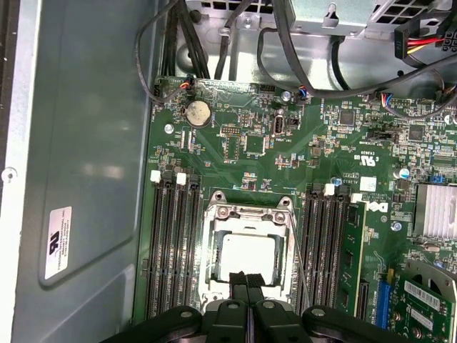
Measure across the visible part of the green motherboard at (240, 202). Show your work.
Actual size ≈ 22.6 cm
Edges: (143, 200), (415, 208)
Size in pixels = √((415 - 143)² + (208 - 200)²) = 272 px
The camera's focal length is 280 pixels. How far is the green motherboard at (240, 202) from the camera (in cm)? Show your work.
Distance from the camera = focal length × actual size / size in pixels = 280 × 22.6 / 272 = 23.3 cm
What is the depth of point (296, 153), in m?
0.234
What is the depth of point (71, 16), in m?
0.121
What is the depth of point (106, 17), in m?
0.152
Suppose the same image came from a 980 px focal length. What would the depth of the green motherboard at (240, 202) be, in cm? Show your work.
Distance from the camera = focal length × actual size / size in pixels = 980 × 22.6 / 272 = 81.4 cm
